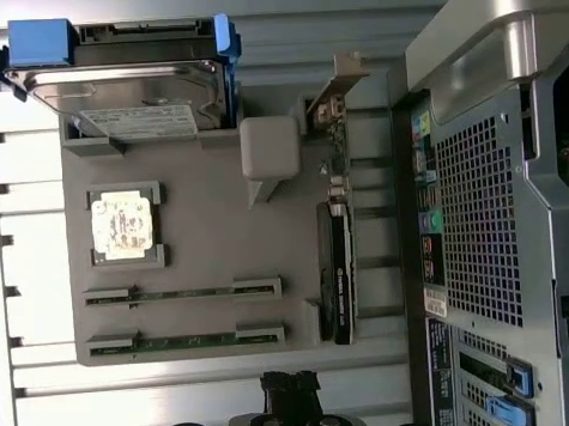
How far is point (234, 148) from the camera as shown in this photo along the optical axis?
0.36 metres

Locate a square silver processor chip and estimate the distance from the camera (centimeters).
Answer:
(127, 225), 34.1 centimeters

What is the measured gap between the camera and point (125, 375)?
1.164 feet

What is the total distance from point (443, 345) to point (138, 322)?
23.5 cm

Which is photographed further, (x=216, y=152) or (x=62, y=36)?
(x=216, y=152)

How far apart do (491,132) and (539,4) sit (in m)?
0.06

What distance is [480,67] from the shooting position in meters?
0.26

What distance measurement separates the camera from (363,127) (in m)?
0.39

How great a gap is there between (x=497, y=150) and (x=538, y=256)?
62 millimetres

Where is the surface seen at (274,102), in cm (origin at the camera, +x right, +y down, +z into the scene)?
(-0.8, -8.5, 37.3)

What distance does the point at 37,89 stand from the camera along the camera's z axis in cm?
22.5

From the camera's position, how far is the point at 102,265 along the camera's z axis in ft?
1.12

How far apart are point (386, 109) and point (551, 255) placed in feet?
0.67

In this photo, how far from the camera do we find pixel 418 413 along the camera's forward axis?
1.185ft

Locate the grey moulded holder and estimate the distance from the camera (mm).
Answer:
(204,227), 358 mm

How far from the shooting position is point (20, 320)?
351 mm

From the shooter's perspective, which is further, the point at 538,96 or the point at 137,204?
the point at 137,204

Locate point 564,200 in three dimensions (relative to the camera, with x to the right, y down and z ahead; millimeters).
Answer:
(127, -5, 220)

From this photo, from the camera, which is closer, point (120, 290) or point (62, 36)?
point (62, 36)
